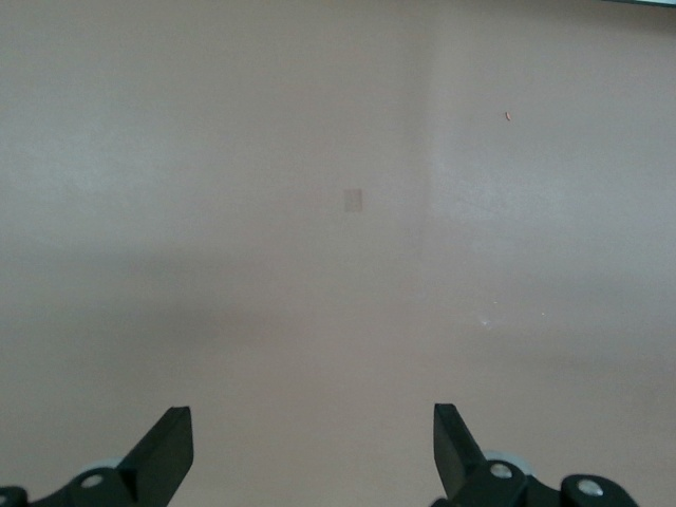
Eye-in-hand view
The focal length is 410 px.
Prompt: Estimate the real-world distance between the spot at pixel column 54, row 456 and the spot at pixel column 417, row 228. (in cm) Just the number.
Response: 58.6

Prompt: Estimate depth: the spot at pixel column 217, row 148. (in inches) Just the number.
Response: 20.5

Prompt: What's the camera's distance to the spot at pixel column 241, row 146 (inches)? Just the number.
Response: 20.5

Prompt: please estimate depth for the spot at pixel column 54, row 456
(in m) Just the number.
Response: 0.559

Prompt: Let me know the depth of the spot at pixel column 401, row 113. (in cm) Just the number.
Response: 52.2

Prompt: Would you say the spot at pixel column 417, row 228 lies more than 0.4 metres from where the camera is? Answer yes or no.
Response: Yes.

